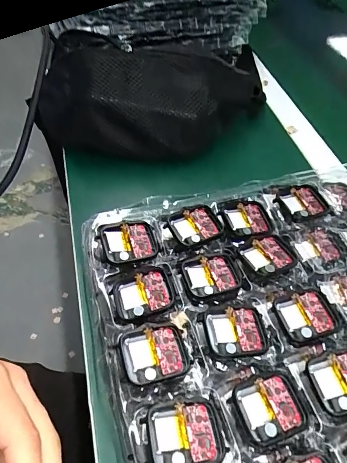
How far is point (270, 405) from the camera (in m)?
0.23
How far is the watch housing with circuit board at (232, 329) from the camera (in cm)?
25.3
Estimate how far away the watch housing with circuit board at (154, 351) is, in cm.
23.9
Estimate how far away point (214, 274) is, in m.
0.28
